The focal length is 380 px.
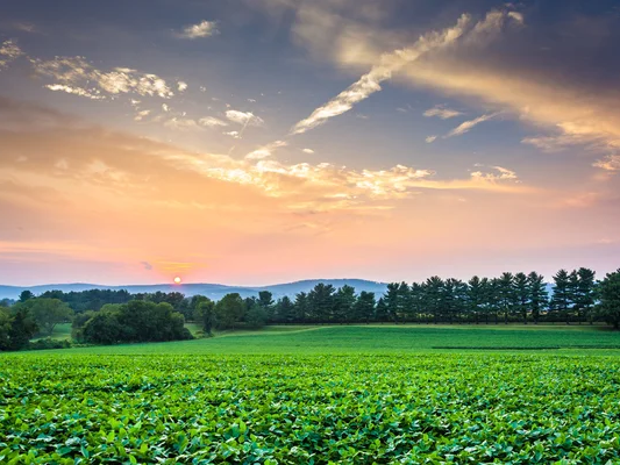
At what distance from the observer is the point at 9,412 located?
818cm

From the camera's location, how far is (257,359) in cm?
2655

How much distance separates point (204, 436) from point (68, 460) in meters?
2.35

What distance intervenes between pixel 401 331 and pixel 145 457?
7804 cm

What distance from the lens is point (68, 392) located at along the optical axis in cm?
1242

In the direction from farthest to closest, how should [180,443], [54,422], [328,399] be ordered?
[328,399], [54,422], [180,443]

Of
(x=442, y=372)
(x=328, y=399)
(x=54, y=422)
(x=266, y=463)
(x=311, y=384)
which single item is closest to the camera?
(x=266, y=463)

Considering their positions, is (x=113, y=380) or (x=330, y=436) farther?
(x=113, y=380)

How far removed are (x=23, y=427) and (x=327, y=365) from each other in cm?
1711

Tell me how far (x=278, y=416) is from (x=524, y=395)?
8387 millimetres

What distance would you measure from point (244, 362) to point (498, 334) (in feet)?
202

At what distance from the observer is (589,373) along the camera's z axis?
59.3 feet

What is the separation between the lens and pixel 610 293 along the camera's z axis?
75.0 meters

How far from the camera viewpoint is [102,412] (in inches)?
342

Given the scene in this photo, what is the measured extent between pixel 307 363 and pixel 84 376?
40.8 feet

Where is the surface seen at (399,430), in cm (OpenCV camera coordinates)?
(194, 430, 812)

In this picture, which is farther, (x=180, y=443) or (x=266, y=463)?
(x=180, y=443)

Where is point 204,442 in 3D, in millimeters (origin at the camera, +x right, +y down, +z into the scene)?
(-1794, 3585, 6477)

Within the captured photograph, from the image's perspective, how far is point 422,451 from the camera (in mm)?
6778

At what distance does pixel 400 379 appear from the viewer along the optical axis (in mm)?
15288

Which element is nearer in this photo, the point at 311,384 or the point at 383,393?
the point at 383,393

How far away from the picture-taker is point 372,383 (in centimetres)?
1416

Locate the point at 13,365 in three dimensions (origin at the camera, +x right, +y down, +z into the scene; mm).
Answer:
(-16369, 7398, 21297)
